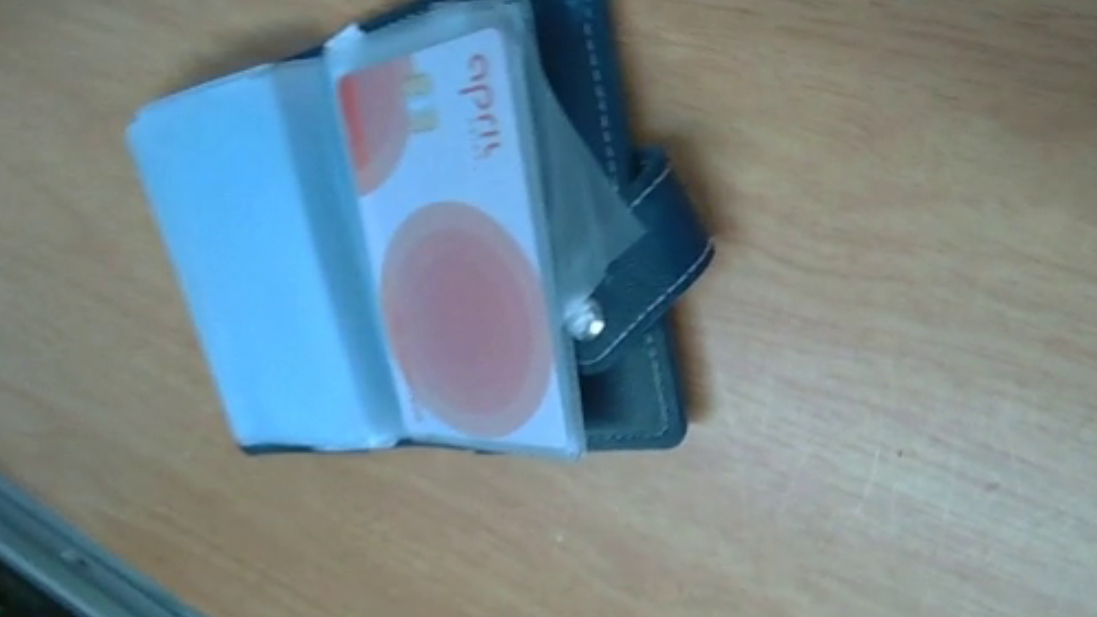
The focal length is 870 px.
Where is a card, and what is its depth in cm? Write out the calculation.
Pixel: (437, 126)
Opposite edges: (421, 49), (498, 446)
Apparent size = sqrt((498 - 421)^2 + (446 - 49)^2) = 404 px
True size ≈ 8.6 cm
Depth = focal length * true size / apparent size = 870 * 8.6 / 404 = 18.5 cm
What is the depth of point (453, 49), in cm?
17.2
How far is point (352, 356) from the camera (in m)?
0.217
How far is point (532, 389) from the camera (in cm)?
18.6
